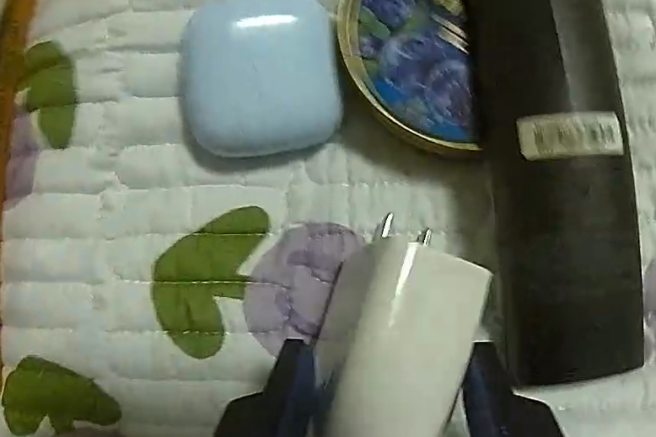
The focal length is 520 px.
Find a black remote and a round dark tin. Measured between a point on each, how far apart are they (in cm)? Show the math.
Black remote: pixel (545, 75), depth: about 12.8 cm
Round dark tin: pixel (400, 18), depth: about 14.7 cm
Offset in the image plane: about 4.4 cm
Depth offset = 14.7 - 12.8 = 1.9 cm
Distance = sqrt(offset in the image plane^2 + depth offset^2) = sqrt(4.4^2 + 1.9^2) = 4.8 cm
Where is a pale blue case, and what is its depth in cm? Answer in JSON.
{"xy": [260, 56], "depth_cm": 14.7}
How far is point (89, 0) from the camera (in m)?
0.163
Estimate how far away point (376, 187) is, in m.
0.147
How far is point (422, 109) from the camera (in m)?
0.143
